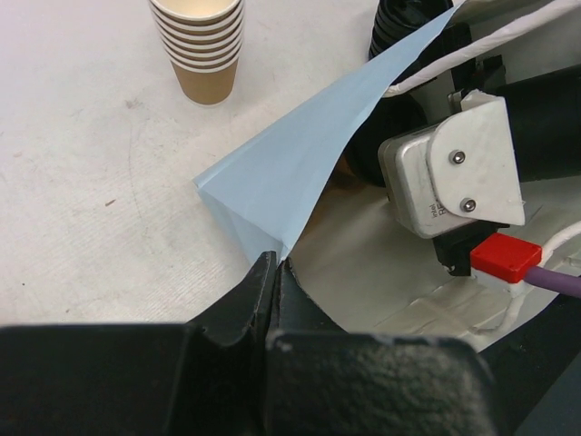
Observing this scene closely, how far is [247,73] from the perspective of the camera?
1.571 feet

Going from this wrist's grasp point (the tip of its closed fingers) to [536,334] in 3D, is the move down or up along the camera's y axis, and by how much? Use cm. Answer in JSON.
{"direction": "down", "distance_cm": 12.6}

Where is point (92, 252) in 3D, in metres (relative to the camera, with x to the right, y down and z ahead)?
(-0.217, 0.033, 0.391)

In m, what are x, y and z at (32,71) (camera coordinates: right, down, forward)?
(-0.314, -0.185, 0.431)

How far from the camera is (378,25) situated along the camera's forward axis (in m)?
0.45

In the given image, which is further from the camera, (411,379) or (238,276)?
(238,276)

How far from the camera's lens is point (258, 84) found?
477 mm

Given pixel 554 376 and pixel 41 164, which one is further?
pixel 554 376

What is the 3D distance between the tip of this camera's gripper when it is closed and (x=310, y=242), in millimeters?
253

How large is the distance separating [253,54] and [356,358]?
520mm

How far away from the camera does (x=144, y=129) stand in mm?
436

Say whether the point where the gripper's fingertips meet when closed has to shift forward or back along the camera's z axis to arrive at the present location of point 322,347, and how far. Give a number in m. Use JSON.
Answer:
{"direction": "back", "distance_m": 0.117}

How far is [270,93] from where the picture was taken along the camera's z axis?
0.48 m

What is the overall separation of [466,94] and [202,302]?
0.33m

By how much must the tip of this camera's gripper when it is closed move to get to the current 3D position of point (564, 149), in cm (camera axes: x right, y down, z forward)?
(13.7, -5.2, 1.9)

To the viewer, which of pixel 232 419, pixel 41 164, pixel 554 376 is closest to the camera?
pixel 232 419

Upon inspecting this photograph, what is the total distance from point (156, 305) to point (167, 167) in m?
0.16

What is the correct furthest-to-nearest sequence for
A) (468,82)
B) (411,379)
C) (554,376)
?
(554,376) → (468,82) → (411,379)

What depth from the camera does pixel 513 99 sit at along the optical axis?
178 mm

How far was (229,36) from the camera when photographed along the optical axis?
0.34 meters

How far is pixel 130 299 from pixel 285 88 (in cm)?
32.8

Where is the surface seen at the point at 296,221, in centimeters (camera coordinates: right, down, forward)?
(0.3, 0.0, 13.8)

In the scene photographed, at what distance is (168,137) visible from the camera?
1.437ft

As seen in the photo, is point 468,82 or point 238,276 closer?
point 468,82

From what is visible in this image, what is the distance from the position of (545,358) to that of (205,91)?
0.53 meters

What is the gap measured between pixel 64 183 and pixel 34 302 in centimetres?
13.3

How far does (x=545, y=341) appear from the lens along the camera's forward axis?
0.45 meters
